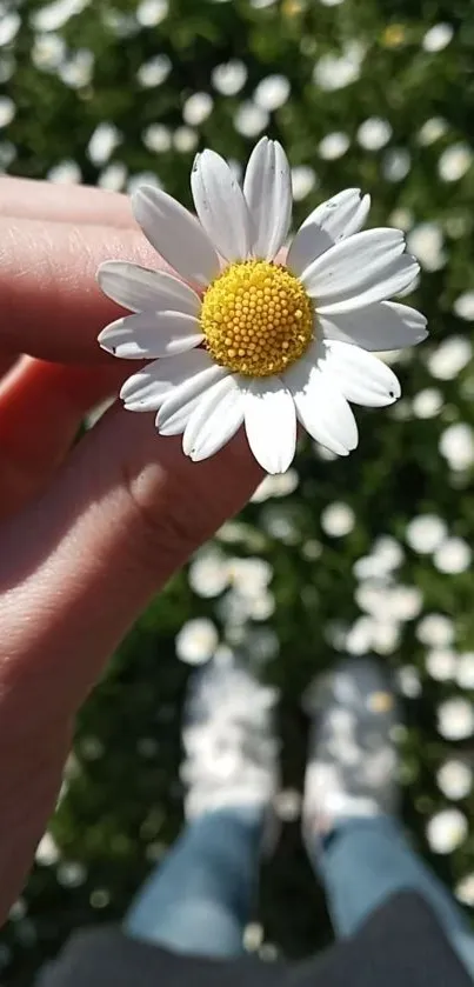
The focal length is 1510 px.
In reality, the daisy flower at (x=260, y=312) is 4 centimetres wide.
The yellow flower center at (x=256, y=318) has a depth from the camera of 17 centimetres.
